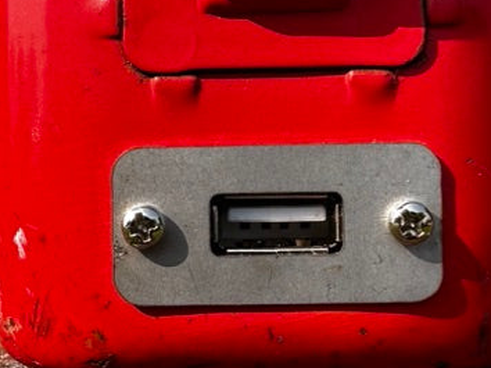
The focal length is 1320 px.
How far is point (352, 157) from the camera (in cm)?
14.0
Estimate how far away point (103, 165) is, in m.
0.141
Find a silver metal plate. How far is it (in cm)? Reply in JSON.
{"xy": [289, 268], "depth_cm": 14.1}
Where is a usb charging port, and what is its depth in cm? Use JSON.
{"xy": [275, 222], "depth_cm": 14.2}
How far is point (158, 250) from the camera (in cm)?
14.1
